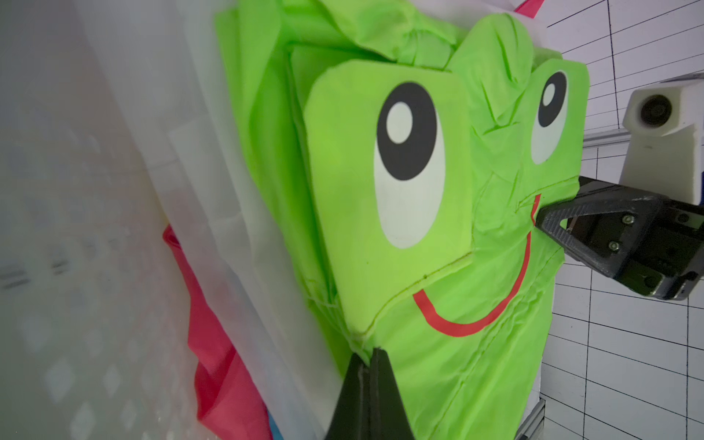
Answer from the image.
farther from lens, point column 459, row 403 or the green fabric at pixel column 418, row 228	Point column 459, row 403.
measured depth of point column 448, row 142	4 inches.
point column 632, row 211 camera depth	6 inches.
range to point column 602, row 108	24 inches.
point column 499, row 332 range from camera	7 inches.
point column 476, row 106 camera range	5 inches.
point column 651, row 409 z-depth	23 inches.
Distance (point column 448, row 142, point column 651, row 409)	36 inches.
